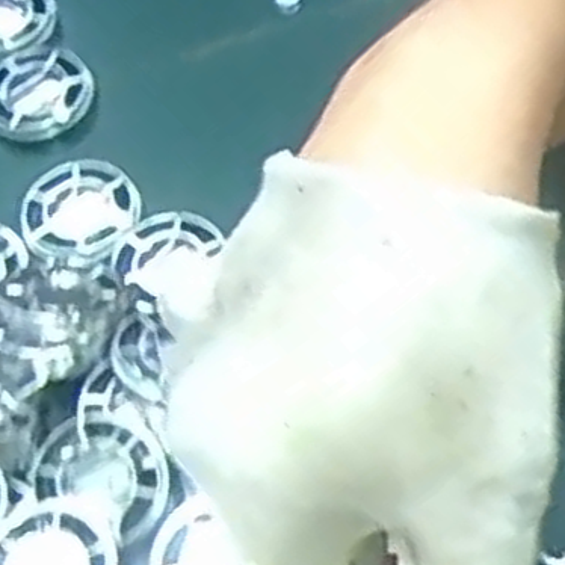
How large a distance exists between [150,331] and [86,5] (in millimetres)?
164

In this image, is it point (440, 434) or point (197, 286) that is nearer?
point (440, 434)

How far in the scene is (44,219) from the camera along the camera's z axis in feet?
1.292

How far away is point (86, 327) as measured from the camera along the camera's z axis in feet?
1.130

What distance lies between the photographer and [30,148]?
1.359 feet

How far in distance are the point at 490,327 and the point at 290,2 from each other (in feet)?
0.848

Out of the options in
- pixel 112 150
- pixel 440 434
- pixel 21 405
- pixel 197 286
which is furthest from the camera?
pixel 112 150

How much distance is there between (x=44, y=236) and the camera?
1.255ft

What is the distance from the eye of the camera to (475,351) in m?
0.217

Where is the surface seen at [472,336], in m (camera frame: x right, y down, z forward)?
(0.037, 0.010, 0.217)

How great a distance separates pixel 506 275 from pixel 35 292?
183 millimetres

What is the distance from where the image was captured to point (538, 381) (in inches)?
8.72

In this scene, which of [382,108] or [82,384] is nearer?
[382,108]

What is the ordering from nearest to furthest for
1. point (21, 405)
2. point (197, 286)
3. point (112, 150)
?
point (21, 405), point (197, 286), point (112, 150)

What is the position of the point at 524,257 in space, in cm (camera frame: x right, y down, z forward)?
(4.9, -0.5, 22.3)

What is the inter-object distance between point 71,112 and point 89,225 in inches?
2.09

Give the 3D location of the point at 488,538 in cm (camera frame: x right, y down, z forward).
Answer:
(4.2, 5.2, 22.1)

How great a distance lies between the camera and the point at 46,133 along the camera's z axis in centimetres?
41.6

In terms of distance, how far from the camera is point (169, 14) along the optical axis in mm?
449

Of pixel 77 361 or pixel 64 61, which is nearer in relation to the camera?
pixel 77 361

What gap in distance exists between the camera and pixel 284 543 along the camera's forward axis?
0.214 m

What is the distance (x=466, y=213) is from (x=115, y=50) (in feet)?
0.823

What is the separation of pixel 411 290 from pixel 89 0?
282 mm
